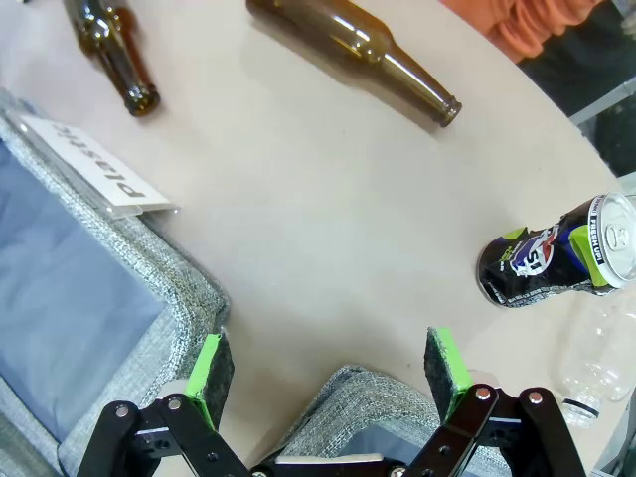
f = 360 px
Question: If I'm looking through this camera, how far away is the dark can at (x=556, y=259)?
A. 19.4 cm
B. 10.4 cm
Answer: A.

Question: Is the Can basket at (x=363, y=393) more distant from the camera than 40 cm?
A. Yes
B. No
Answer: B.

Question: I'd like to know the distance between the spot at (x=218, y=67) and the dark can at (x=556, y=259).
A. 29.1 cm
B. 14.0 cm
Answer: A.

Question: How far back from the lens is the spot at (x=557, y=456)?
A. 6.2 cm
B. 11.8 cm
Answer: A.

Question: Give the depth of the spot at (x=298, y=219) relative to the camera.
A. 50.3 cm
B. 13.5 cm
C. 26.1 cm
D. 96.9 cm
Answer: C.

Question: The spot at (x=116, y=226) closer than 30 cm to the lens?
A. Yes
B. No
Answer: A.

